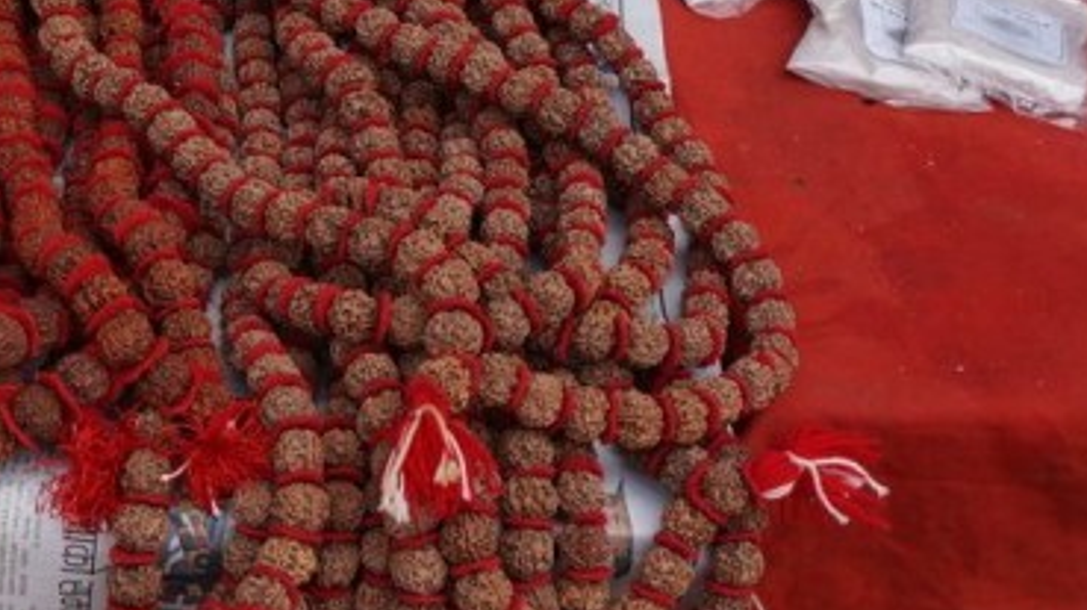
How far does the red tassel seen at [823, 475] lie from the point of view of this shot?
Maybe 1.1 m.
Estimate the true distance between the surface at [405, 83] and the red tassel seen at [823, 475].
Straight line: 0.3 m.
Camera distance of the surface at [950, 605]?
Roughly 1.2 m from the viewpoint.
